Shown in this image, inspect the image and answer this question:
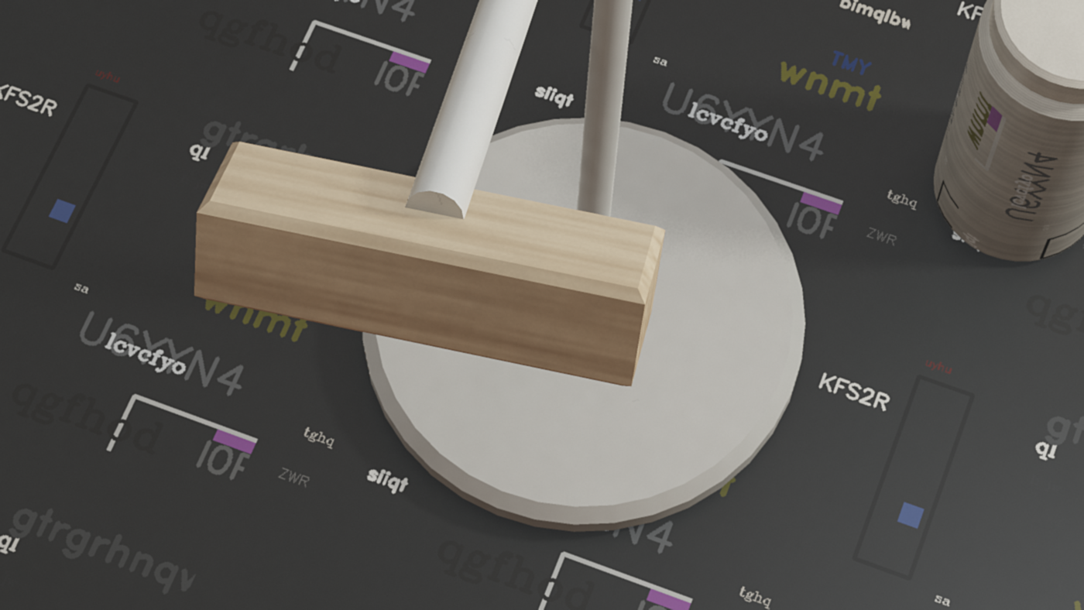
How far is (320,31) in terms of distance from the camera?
3.478ft

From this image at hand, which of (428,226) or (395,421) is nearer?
(428,226)

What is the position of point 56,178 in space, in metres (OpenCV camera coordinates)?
(-0.186, -0.049, 1.034)

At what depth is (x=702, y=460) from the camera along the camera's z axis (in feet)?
3.179

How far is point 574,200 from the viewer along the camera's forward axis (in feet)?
3.316

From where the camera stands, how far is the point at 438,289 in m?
0.529

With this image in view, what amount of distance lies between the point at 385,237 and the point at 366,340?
1.534ft

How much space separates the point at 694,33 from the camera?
3.477 ft

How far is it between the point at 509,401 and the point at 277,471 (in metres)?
0.089

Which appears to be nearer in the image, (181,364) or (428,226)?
(428,226)

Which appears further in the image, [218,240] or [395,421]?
[395,421]

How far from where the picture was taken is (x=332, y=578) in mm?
970

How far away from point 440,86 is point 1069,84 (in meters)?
0.266

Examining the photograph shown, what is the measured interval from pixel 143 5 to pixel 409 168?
12.8 centimetres

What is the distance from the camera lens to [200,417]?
0.995 meters

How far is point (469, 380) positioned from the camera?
981mm

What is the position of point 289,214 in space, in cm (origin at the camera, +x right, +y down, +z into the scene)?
(-5.0, -1.8, 52.8)

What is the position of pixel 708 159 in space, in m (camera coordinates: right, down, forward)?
(0.063, -0.055, 1.020)

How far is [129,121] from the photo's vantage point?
41.10 inches

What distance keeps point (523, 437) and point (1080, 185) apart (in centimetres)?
21.9

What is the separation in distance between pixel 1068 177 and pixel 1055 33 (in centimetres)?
6.9
